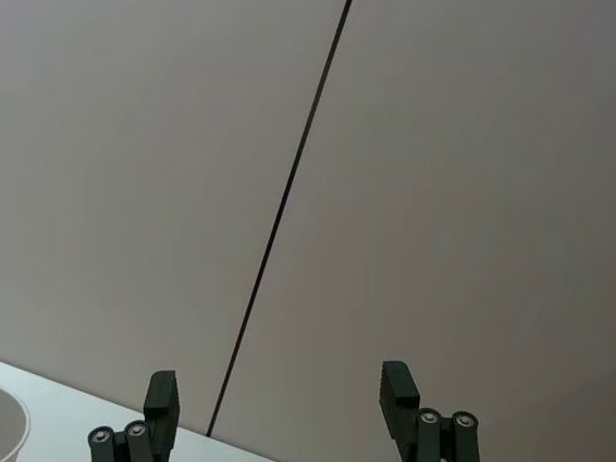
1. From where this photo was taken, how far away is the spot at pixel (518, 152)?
around 40.8 cm
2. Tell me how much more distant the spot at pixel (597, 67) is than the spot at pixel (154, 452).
around 25.1 cm
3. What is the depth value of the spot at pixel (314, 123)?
around 41.5 cm
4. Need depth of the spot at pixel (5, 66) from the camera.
around 41.6 cm
